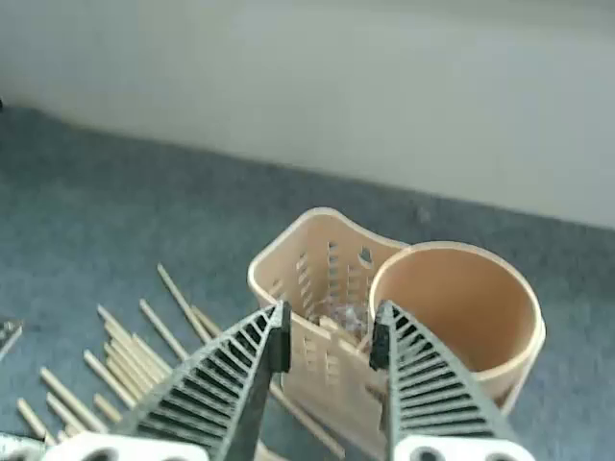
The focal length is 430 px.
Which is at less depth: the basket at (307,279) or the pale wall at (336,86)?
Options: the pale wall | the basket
the basket

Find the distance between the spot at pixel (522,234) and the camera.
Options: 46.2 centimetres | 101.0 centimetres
46.2 centimetres

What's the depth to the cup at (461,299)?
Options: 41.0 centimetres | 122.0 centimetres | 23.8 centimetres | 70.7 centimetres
23.8 centimetres

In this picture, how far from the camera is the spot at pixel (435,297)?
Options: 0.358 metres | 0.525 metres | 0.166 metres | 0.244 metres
0.244 metres

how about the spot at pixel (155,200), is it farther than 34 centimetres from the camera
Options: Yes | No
Yes

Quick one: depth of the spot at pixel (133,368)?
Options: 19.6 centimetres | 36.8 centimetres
36.8 centimetres

